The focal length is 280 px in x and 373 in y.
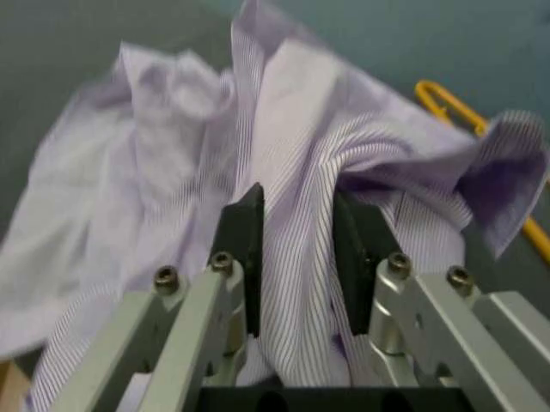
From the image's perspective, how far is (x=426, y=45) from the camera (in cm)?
51.7

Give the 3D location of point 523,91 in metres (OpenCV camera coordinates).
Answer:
(0.429, -0.147, 0.470)

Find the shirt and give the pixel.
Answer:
(301, 154)

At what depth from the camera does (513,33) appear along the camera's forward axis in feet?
1.48

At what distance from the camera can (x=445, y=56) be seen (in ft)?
1.67

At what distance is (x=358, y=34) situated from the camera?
568 millimetres

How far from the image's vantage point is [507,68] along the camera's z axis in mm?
471

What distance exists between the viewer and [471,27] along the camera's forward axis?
475 millimetres

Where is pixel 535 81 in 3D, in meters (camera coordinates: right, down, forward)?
(0.438, -0.155, 0.459)

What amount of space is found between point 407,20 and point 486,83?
0.536 ft

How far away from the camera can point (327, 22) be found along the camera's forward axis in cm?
58.9

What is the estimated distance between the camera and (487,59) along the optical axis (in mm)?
479
